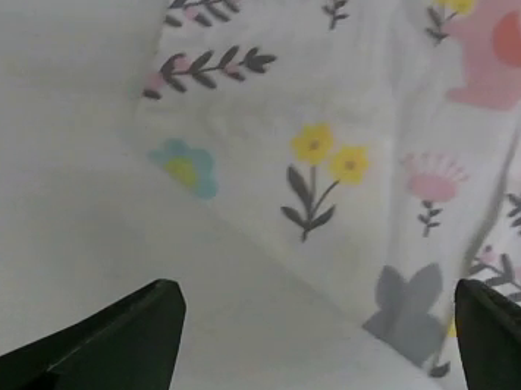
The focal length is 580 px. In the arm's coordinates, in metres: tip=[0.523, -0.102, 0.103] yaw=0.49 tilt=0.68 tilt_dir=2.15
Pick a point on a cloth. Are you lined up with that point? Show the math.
Cloth: at (514, 79)
Spot straight below the gripper: (337, 228)
Error right in the image ≈ 0.063 m
Error up in the image ≈ 0.055 m
Image right, in the arm's axes = (cos(yaw), sin(yaw)) = (cos(0.49), sin(0.49)) = (0.882, 0.471)
Image up, in the arm's axes = (-sin(yaw), cos(yaw)) = (-0.471, 0.882)
Move = error right × image right + error up × image up = 0.063 × (0.882, 0.471) + 0.055 × (-0.471, 0.882) = (0.030, 0.078) m
Goal = tip + move = (0.523, -0.102) + (0.030, 0.078) = (0.553, -0.024) m
Length of the move = √(0.030² + 0.078²) = 0.084 m
Lined up (within 0.02 m)? 0.084 ≥ 0.02, so no
